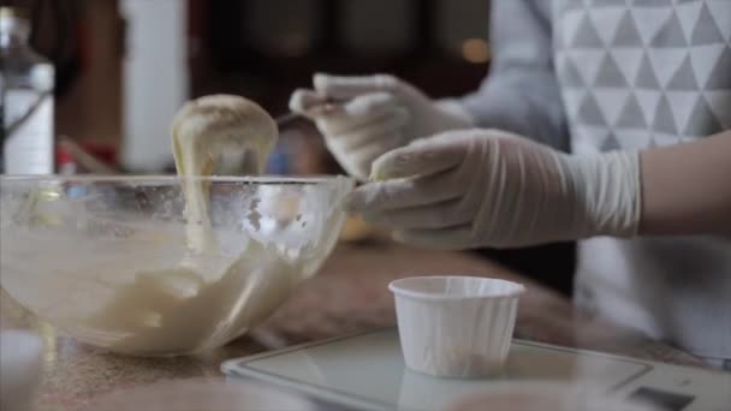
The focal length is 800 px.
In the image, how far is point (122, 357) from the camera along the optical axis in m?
0.72

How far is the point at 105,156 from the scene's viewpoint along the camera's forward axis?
1.47m

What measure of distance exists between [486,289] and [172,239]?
0.26 m

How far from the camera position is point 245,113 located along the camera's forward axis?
69cm

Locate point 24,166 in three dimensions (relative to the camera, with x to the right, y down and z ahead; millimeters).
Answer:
(-535, -61, 1255)

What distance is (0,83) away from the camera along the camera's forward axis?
120cm

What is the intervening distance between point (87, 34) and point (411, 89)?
3.56ft

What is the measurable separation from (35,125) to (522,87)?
0.77m

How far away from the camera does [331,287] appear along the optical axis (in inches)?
48.6

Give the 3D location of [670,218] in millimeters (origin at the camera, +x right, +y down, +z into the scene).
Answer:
(306, 13, 802)

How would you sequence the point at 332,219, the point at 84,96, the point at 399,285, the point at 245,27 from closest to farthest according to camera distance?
the point at 399,285 < the point at 332,219 < the point at 84,96 < the point at 245,27

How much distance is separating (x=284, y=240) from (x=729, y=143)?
43 cm

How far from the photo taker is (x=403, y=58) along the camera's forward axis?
15.2ft

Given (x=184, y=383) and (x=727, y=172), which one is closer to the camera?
(x=184, y=383)

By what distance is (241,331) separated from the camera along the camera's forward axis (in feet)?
2.48

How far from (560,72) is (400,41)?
3.59 meters

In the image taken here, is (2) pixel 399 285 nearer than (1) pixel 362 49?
Yes

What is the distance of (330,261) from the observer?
158 centimetres

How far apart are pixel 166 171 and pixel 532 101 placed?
1079mm

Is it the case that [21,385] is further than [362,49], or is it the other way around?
[362,49]

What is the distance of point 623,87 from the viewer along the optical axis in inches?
40.0

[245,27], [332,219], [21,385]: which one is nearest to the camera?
[21,385]

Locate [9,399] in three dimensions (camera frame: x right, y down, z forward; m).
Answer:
(-0.21, 0.11, 0.46)
